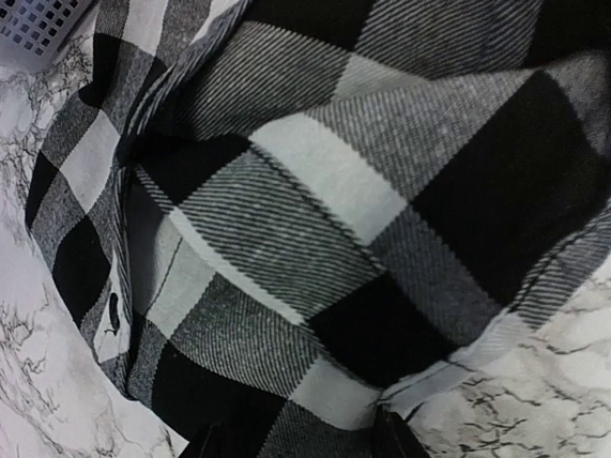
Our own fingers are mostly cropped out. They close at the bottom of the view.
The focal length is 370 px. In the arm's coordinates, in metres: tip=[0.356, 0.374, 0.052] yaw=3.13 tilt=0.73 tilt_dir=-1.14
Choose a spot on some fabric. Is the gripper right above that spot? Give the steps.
Fabric: at (306, 209)
Going straight down, the gripper lands at: (293, 438)
Offset right in the image ≈ 0.016 m
Offset up in the image ≈ 0.054 m
Image right, in the arm's axes = (cos(yaw), sin(yaw)) = (cos(3.13), sin(3.13)) = (-1.000, 0.012)
Image up, in the arm's axes = (-sin(yaw), cos(yaw)) = (-0.012, -1.000)
Move = offset right × image right + offset up × image up = 0.016 × (-1.000, 0.012) + 0.054 × (-0.012, -1.000) = (-0.017, -0.054) m
Goal = tip + move = (0.356, 0.374) + (-0.017, -0.054) = (0.339, 0.320) m
Distance to move = √((-0.017)² + (-0.054)²) = 0.057 m
Lined up (within 0.02 m)? 0.057 ≥ 0.02, so no
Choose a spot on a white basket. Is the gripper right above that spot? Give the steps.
White basket: at (20, 34)
Going straight down, the gripper lands at: (293, 438)
Offset right in the image ≈ -0.222 m
Offset up in the image ≈ 0.248 m
Image right, in the arm's axes = (cos(yaw), sin(yaw)) = (cos(3.13), sin(3.13)) = (-1.000, 0.012)
Image up, in the arm's axes = (-sin(yaw), cos(yaw)) = (-0.012, -1.000)
Move = offset right × image right + offset up × image up = -0.222 × (-1.000, 0.012) + 0.248 × (-0.012, -1.000) = (0.219, -0.251) m
Goal = tip + move = (0.356, 0.374) + (0.219, -0.251) = (0.575, 0.123) m
Distance to move = √(0.219² + (-0.251)²) = 0.333 m
Lined up (within 0.02 m)? 0.333 ≥ 0.02, so no
